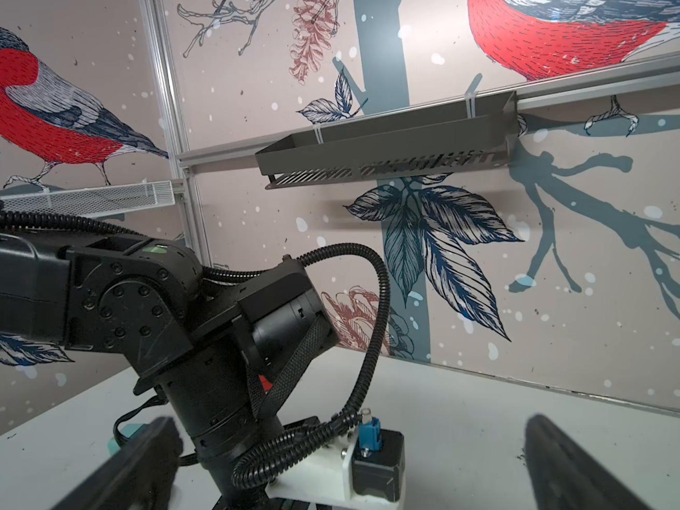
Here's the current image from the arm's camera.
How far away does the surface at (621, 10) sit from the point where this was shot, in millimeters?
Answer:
It's about 413 millimeters away.
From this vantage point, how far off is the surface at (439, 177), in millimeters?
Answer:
599 millimeters, roughly.
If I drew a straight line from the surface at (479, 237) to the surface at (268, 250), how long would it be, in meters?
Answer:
Around 0.501 meters, point to point.
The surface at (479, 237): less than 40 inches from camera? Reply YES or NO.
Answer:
YES.
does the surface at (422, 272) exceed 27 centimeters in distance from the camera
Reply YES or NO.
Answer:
YES.
